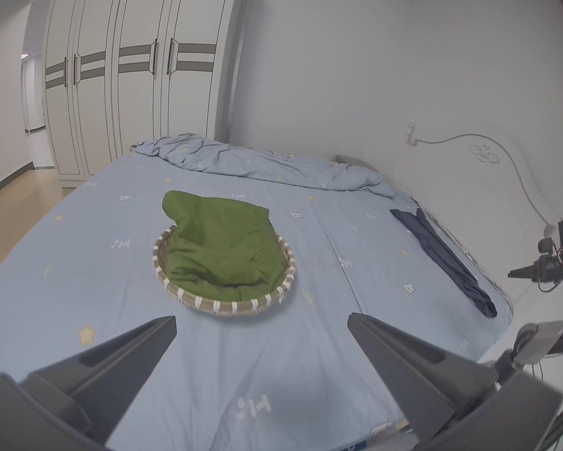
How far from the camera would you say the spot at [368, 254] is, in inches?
23.5 inches from the camera.
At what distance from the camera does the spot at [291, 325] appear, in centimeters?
The depth is 33.4 centimeters.
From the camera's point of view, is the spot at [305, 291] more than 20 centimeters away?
Yep.
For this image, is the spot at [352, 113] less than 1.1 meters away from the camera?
Nope.
